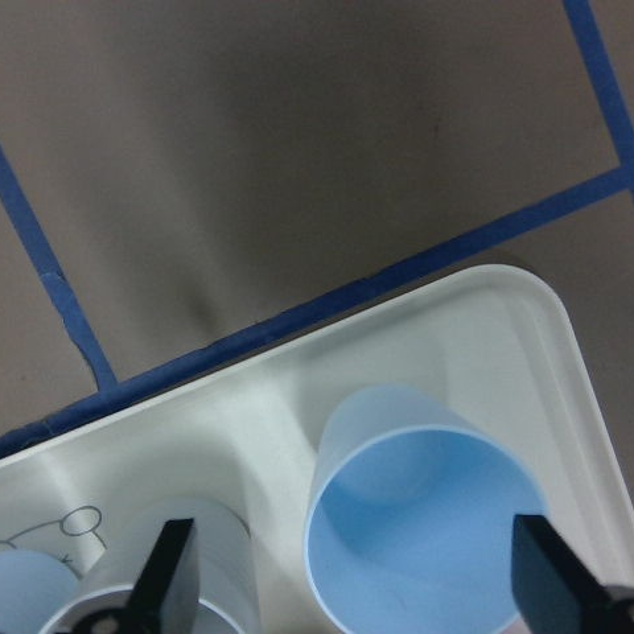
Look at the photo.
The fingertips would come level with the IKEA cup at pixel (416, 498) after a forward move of 10 cm.
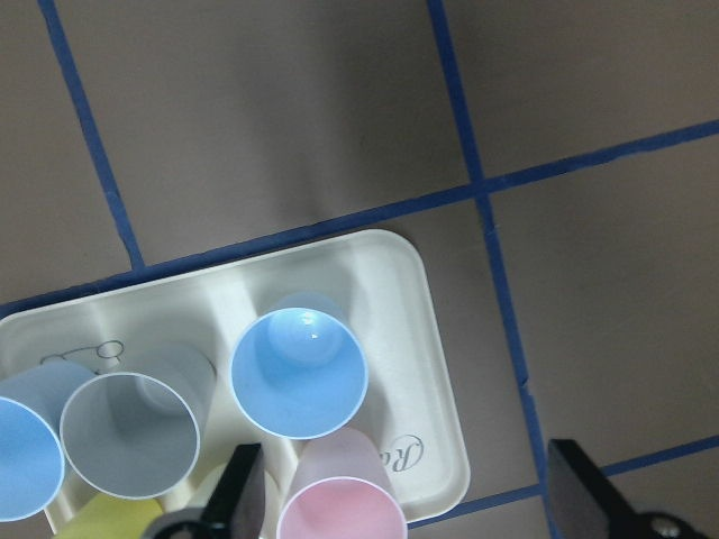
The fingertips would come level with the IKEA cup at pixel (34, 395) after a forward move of 13 cm.
